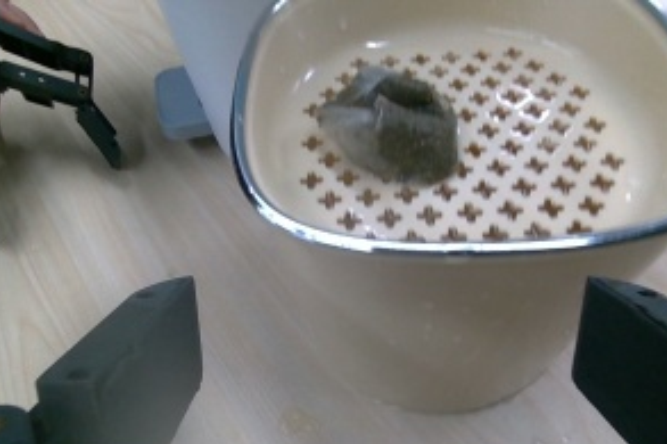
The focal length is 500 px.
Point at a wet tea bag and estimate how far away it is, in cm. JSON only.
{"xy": [388, 119], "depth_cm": 15.5}
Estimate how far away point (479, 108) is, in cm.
18.5
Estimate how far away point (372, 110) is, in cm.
16.2
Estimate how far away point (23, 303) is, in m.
0.274
